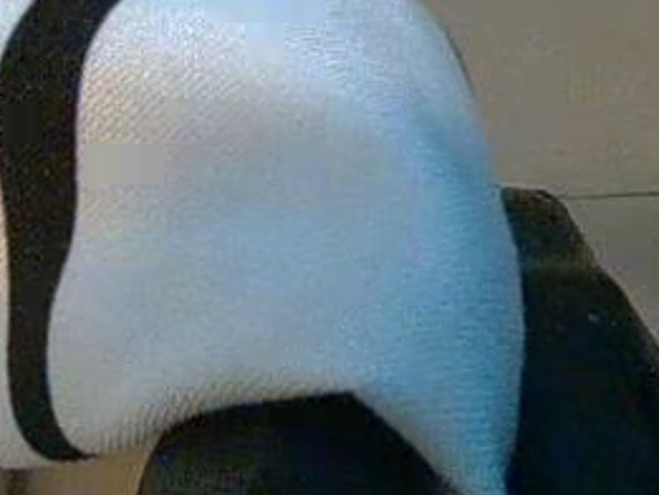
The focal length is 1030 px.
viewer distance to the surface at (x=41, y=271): 7 centimetres
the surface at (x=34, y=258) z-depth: 7 centimetres
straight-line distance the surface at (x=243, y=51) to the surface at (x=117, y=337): 2 centimetres
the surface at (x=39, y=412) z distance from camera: 8 centimetres
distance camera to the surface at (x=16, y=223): 7 centimetres
